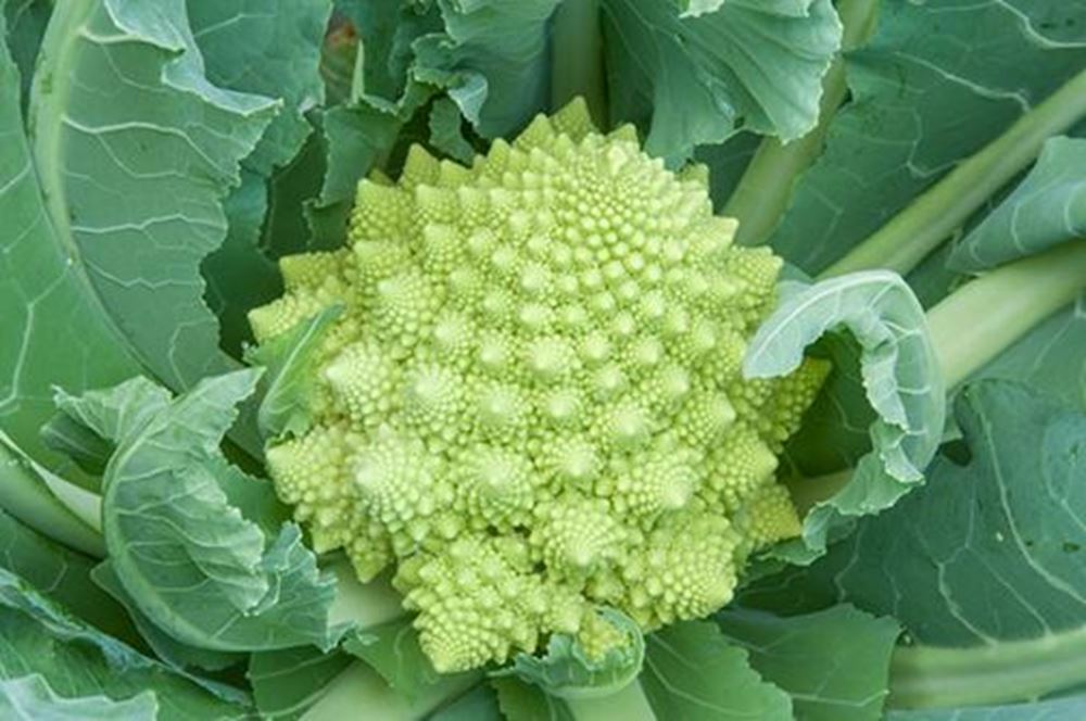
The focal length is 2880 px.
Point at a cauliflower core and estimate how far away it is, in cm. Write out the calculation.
Pixel: (541, 394)
Edges: (493, 147), (589, 650)
Apparent size = sqrt((589 - 493)**2 + (650 - 147)**2) = 512 px
Real size ~ 14.8 cm
Distance from the camera = focal length * real size / apparent size = 2880 * 14.8 / 512 = 83.2 cm
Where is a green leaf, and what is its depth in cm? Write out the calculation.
Pixel: (882, 377)
Edges: (849, 275), (878, 509)
Apparent size = sqrt((878 - 849)**2 + (509 - 275)**2) = 236 px
Real size ~ 6.5 cm
Distance from the camera = focal length * real size / apparent size = 2880 * 6.5 / 236 = 79.3 cm
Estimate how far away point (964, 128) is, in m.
0.898
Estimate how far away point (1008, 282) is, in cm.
86.3
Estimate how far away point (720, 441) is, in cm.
84.3
